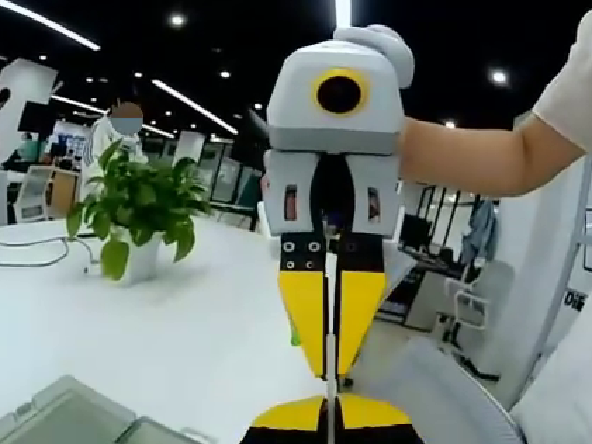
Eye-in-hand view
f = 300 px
please estimate depth for pixel <436, 291>
Give it in millimetres. Format: JSON

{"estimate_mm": 2494}

Pixel <364, 188> vs pixel <266, 426>: is the first one farther from the camera? Format: JSON

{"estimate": true}

please estimate depth for pixel <412, 328>
Give it in millimetres. Format: JSON

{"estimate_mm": 2628}

What's the camera depth reading for pixel <397, 48>? Give it in millimetres. Format: JSON

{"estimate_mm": 147}

